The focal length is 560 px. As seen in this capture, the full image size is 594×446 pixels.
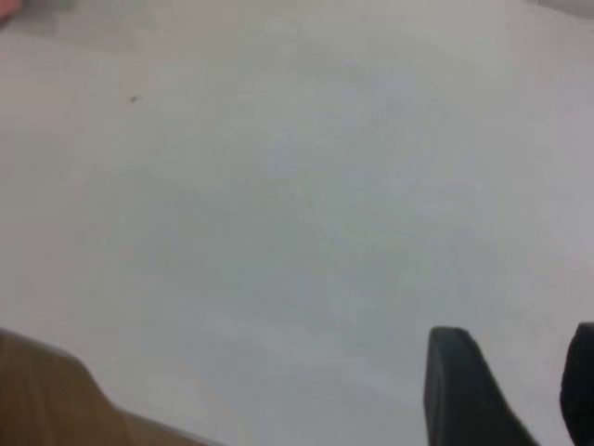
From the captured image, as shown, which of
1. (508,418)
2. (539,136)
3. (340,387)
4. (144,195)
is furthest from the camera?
(539,136)

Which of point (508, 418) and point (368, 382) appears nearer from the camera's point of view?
point (508, 418)

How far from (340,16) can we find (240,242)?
307mm

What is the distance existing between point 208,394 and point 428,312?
18.7cm

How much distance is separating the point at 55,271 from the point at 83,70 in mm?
218

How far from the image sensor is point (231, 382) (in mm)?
422

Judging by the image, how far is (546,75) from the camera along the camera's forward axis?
0.62 m

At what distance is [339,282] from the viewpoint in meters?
0.47

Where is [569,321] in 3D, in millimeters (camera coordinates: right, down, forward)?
(230, 78, 472)

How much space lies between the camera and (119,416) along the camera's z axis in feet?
1.33

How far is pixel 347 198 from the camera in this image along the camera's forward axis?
0.51 m

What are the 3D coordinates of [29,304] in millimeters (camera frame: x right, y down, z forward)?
(-202, 59, 438)

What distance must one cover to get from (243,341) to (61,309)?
0.14 m

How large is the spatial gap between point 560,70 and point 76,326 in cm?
55.3

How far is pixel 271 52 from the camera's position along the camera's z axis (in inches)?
23.42

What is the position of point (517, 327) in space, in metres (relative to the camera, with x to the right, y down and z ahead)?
(0.184, 0.082, 0.466)

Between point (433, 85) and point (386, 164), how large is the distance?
0.12 m

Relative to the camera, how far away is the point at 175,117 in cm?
54.1

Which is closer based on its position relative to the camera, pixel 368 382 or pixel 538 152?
pixel 368 382

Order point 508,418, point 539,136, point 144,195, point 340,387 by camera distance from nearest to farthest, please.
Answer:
point 508,418
point 340,387
point 144,195
point 539,136

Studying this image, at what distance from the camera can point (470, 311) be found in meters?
0.47

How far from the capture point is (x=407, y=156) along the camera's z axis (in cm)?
54.4
